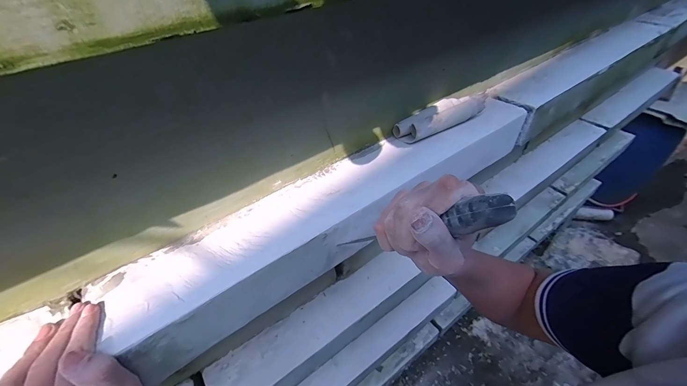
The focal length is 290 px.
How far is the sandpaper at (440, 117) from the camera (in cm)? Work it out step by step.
Edge pixels: (393, 135), (489, 95)
Physical size ≈ 15.5 cm
Size in pixels = √((489 - 393)² + (135 - 95)²) = 104 px
Distance from the camera = focal length × physical size / size in pixels = 290 × 15.5 / 104 = 43.2 cm
